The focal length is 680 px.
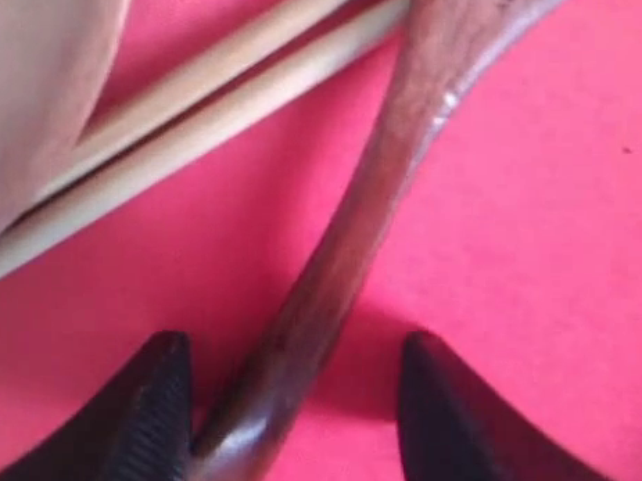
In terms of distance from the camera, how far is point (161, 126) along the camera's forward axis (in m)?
0.106

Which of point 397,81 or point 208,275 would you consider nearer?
point 397,81

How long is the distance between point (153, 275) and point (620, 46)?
8.2 cm

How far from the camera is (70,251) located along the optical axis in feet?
0.378

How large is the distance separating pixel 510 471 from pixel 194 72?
0.068 m

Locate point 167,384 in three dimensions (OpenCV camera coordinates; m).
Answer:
(-0.022, 0.021, 0.099)

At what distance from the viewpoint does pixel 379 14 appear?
0.317 ft

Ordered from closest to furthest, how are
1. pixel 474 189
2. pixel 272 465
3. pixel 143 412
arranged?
1. pixel 143 412
2. pixel 474 189
3. pixel 272 465

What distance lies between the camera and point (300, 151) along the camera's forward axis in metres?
0.108

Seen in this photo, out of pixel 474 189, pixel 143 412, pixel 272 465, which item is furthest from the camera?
pixel 272 465

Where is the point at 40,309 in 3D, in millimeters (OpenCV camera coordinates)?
(-49, 12, 120)

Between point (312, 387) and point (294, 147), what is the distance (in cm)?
4.6

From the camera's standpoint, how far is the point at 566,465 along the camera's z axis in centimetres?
8.1

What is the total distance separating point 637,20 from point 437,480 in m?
0.071

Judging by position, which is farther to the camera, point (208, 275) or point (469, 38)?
point (208, 275)

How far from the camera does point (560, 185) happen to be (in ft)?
0.361

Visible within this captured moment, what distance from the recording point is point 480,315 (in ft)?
0.395

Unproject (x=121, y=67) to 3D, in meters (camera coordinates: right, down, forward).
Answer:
(-0.030, -0.026, 0.101)

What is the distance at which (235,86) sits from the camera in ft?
0.339

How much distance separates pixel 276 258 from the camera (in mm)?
116

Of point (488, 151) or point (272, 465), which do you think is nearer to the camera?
point (488, 151)
